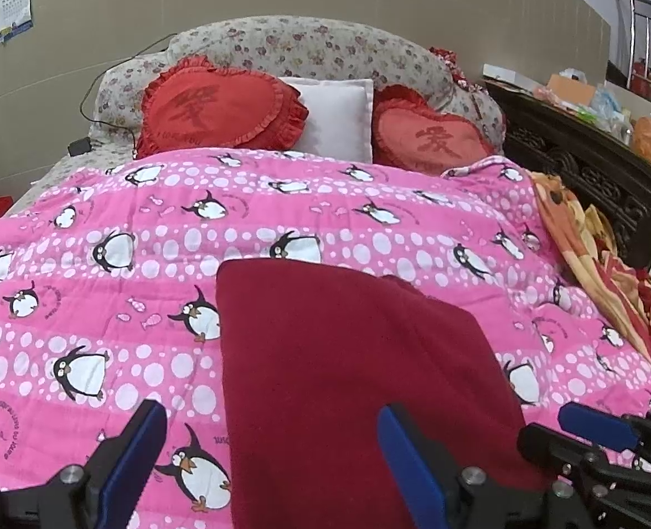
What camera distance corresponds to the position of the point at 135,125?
78.2 cm

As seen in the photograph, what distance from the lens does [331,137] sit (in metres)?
0.790

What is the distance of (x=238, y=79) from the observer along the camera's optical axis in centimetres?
69.5

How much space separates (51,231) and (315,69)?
81.5 cm

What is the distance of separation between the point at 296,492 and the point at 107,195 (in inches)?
15.32

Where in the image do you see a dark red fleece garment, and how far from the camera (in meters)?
(357, 398), 0.159 meters

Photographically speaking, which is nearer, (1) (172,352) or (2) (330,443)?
(2) (330,443)

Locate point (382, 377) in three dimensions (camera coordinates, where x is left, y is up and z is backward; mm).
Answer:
(-32, -58, -171)

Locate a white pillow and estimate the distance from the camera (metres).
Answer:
(335, 115), 0.800 metres

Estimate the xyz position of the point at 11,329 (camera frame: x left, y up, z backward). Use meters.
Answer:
(0.280, -0.047, -0.203)

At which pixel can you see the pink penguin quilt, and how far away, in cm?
(91, 292), 26.7 cm

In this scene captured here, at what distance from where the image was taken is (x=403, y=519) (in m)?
0.113

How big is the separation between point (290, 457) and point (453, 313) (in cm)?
16.2

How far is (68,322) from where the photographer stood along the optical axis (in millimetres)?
234

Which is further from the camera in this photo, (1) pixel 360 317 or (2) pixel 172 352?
(2) pixel 172 352

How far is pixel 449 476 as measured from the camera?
0.226ft

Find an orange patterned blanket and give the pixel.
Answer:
[617, 281]

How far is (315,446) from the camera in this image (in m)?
0.138

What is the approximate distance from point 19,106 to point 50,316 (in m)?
1.358

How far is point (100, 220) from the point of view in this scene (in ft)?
1.039

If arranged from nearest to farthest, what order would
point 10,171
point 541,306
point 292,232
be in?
point 292,232 < point 541,306 < point 10,171
